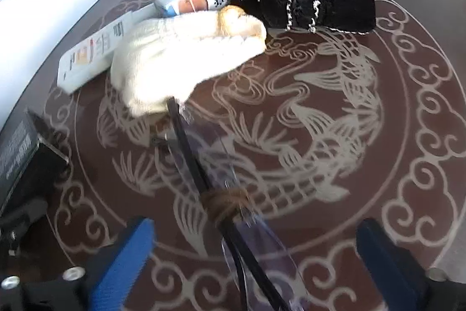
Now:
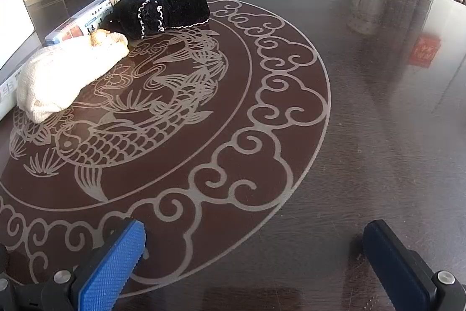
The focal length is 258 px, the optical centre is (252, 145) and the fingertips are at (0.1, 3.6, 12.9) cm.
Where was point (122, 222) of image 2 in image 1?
[216, 286]
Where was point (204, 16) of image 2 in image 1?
[367, 27]
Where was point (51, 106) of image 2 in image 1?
[154, 107]
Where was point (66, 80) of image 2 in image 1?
[178, 80]
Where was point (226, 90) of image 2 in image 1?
[372, 164]
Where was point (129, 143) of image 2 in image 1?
[245, 196]
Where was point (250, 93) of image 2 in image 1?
[394, 180]
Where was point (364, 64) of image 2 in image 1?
out of view
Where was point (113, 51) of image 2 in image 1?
[246, 47]
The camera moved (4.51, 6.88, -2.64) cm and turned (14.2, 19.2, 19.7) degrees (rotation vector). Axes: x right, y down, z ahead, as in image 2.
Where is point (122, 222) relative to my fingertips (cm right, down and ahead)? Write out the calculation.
In image 1: (216, 286)
Lens distortion: noticeable, but triangulation still works here
With the camera's turn undone = (216, 286) rotated by (-14.2, -19.2, -19.7) degrees = (185, 425)
Parallax in y = 425 - 222 = 203 px
Pixels from centre = 425 - 145 = 280 px
Depth = (focal length * move down - pixels from centre * move ahead) / parallax = (258 * 6.88 - 280 * (-2.64)) / 203 = (1775.04 - (-739.2)) / 203 = 2514.24 / 203 = 12.4 cm
Right of the camera ≈ -7.1 cm
Down from the camera ≈ 4.2 cm
Offset = (right, down, depth) - fingertips = (-7.1, 4.2, 12.4) - (0.1, 3.6, 12.9) = (-7.2, 0.6, -0.5) cm
If I closed now, would that point be between the fingertips? no
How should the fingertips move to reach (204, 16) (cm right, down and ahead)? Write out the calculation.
In image 1: (367, 27)
Lens distortion: noticeable, but triangulation still works here
With the camera's turn undone = (367, 27) rotated by (-14.2, -19.2, -19.7) degrees = (241, 89)
Parallax in y = 89 - 16 = 73 px
Pixels from centre = 89 - 145 = -56 px
Depth = (focal length * move down - pixels from centre * move ahead) / parallax = (258 * 6.88 - (-56) * (-2.64)) / 73 = (1775.04 - 147.84) / 73 = 1627.2 / 73 = 22.3 cm
Right of the camera ≈ -4.6 cm
Down from the camera ≈ -12.5 cm
Offset = (right, down, depth) - fingertips = (-4.6, -12.5, 22.3) - (0.1, 3.6, 12.9) = (-4.7, -16.1, 9.4) cm
If I closed now, would that point be between the fingertips? no
